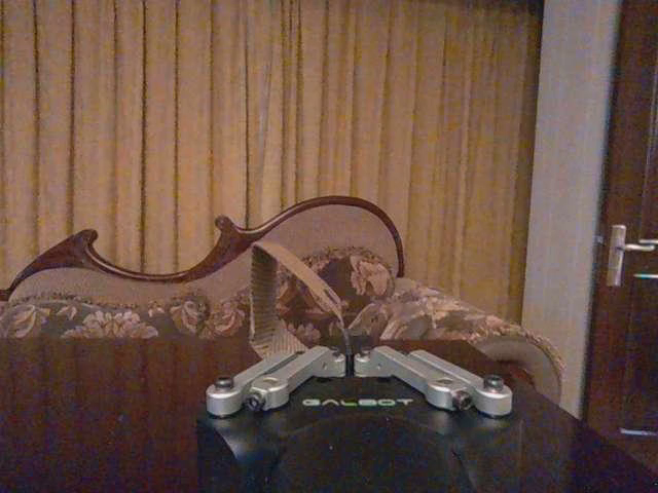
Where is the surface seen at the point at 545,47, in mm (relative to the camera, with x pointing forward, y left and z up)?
(1979, -1097, 1006)

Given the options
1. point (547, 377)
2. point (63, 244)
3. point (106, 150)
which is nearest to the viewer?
point (547, 377)

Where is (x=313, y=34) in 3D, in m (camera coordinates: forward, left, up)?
(2.244, 0.066, 1.212)

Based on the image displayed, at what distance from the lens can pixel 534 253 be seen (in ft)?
6.655

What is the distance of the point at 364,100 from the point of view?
2314 mm

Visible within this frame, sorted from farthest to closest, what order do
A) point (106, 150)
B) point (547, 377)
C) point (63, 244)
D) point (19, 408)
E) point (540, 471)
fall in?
point (106, 150) → point (63, 244) → point (547, 377) → point (19, 408) → point (540, 471)

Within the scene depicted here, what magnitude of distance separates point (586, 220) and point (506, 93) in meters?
1.110

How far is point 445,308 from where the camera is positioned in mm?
1252

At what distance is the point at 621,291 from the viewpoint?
1572mm

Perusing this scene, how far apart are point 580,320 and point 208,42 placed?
7.468 feet

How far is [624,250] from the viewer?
5.089 feet

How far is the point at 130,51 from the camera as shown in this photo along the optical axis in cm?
210.2

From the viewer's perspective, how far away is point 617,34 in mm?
1547

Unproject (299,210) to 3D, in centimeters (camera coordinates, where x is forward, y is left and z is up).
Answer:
(178.8, 11.1, 17.6)

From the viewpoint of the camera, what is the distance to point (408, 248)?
2431 millimetres

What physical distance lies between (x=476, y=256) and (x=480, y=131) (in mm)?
757

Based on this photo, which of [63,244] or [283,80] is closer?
[63,244]

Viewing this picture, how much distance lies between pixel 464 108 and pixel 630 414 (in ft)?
5.727

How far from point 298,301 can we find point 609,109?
56.63 inches

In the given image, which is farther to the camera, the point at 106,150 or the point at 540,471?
the point at 106,150

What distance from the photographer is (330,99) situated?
228.5 cm

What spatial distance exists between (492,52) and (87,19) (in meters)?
2.262

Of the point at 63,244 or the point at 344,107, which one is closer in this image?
the point at 63,244
